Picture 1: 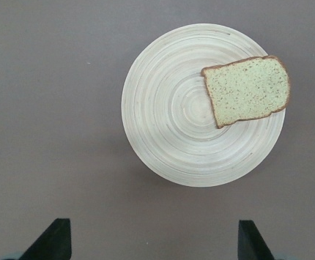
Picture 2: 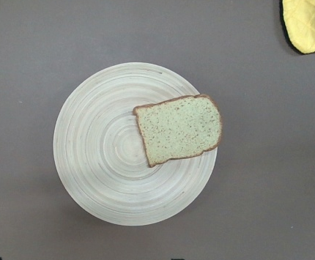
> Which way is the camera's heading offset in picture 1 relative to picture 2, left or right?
left
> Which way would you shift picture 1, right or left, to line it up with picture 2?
left
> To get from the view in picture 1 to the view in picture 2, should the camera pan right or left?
right
